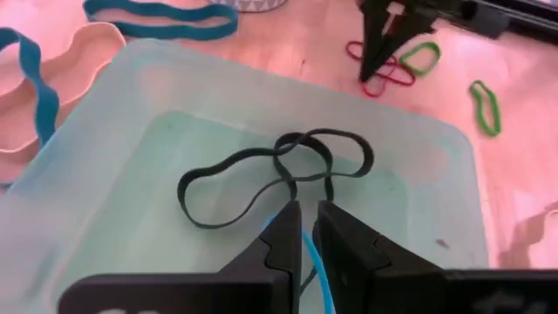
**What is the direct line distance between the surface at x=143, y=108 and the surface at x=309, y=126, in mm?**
144 mm

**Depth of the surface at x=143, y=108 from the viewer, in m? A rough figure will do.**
0.24 m

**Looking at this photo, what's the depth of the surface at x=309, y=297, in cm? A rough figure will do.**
19 cm

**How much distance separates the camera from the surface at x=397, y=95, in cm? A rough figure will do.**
31 cm

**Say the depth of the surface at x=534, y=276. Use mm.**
35 mm

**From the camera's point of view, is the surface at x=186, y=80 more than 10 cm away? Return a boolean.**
true

